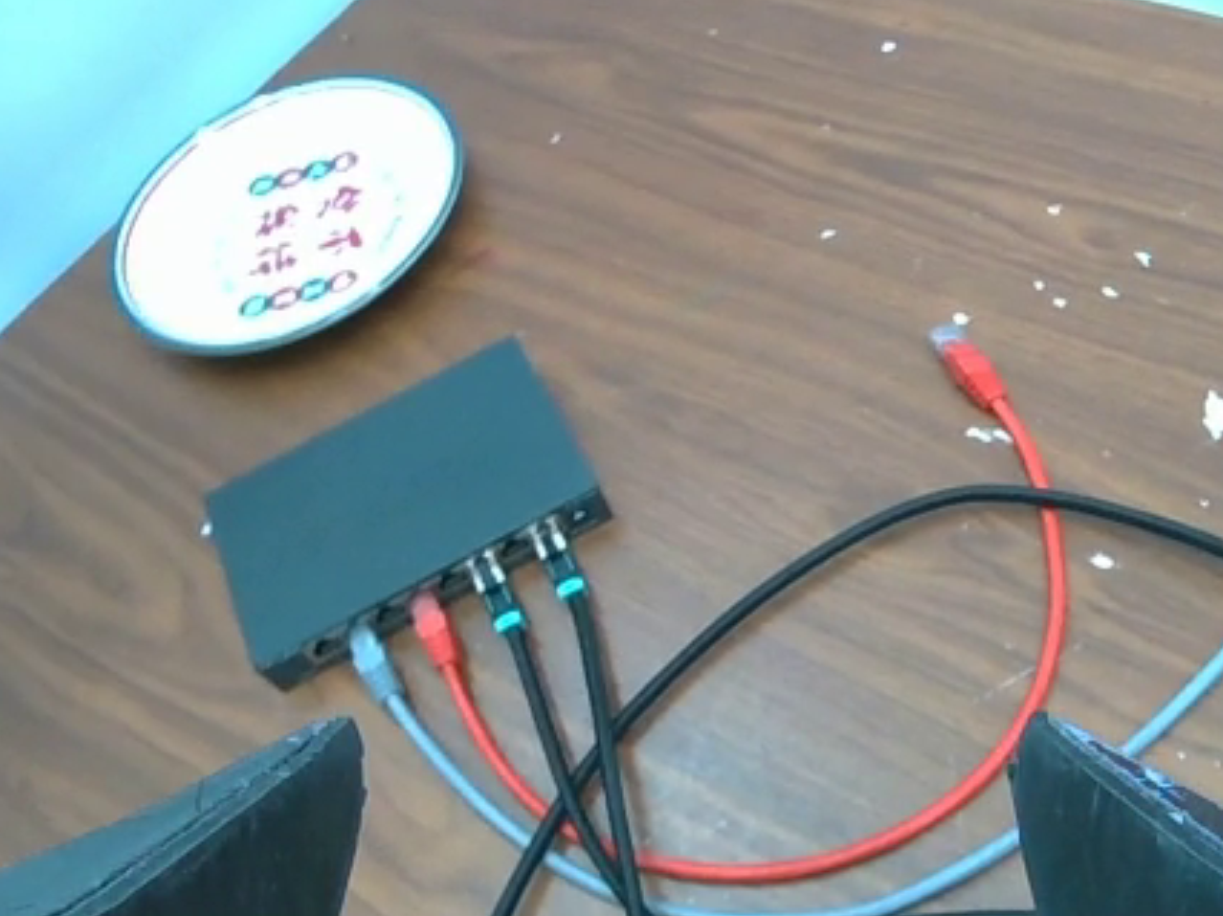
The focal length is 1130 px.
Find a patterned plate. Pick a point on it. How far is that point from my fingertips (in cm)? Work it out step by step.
Where the fingertips would meet: pixel (681, 745), depth ≈ 14.9 cm
Patterned plate: pixel (291, 211), depth ≈ 61.3 cm
Ahead = object depth - fingertip depth = 61.3 - 14.9 = 46.4 cm
Right of the fingertips ≈ -21.7 cm
Down from the fingertips ≈ -23.5 cm
Straight-line distance = √(ahead² + right² + down²) = √(46.4² + (-21.7)² + (-23.5)²) = 56.4 cm
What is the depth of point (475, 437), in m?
0.49
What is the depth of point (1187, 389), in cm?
45.4
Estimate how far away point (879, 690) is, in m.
0.42
